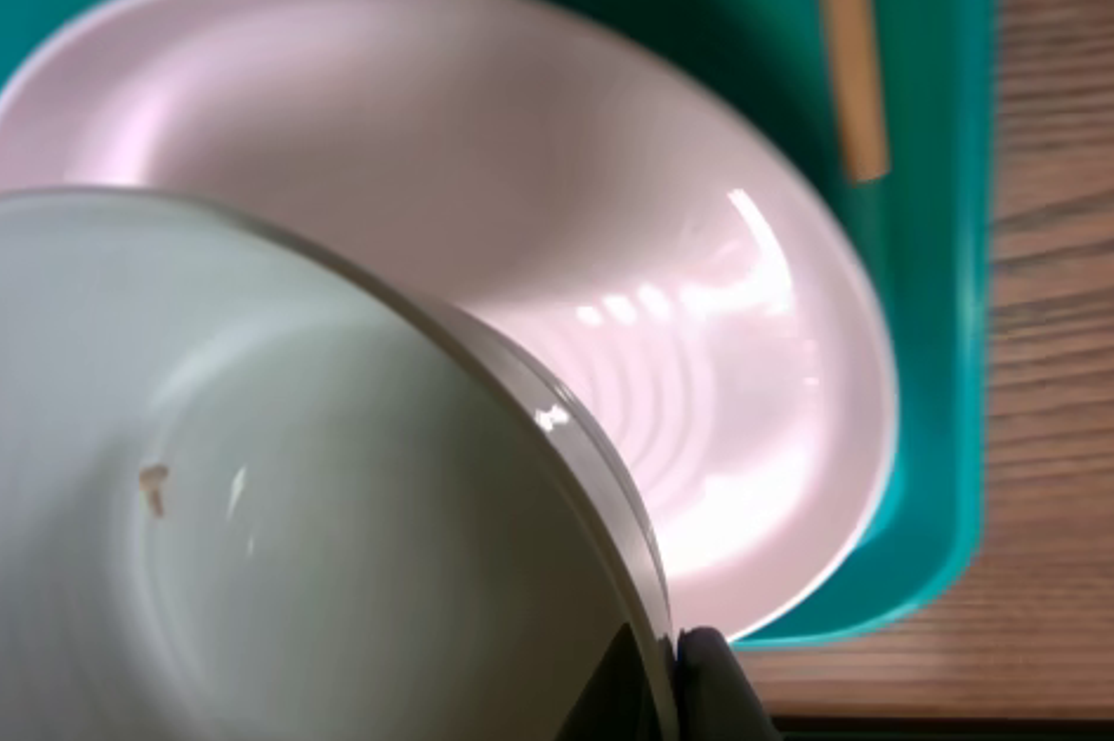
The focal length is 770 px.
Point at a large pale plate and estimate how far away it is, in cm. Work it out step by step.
Position in the image: (388, 105)
Endpoints: (106, 3), (886, 473)
Size in pixels = √((886 - 106)² + (473 - 3)²) = 911 px
Actual size ≈ 15.5 cm
Distance = focal length · actual size / size in pixels = 770 · 15.5 / 911 = 13.1 cm
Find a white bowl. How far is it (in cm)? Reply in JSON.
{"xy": [286, 572], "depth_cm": 12.1}
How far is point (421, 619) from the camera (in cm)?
12.2
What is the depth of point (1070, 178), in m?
0.140
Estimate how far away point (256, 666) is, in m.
0.123
